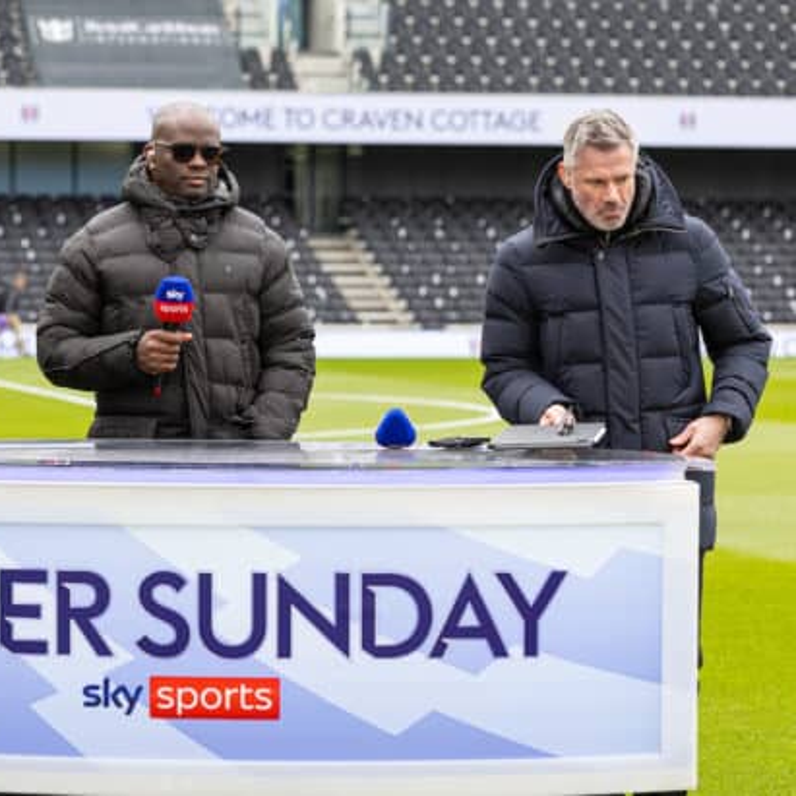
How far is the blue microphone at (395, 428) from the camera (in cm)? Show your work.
Opposite edges: (374, 433), (417, 433)
Physical span parallel to the image plane ≈ 10.3 cm
Span in the image = 417 - 374 = 43 px
Focal length ≈ 2320 px
Distance = focal length * physical span / span in the image = 2320 * 10.3 / 43 = 555.7 cm
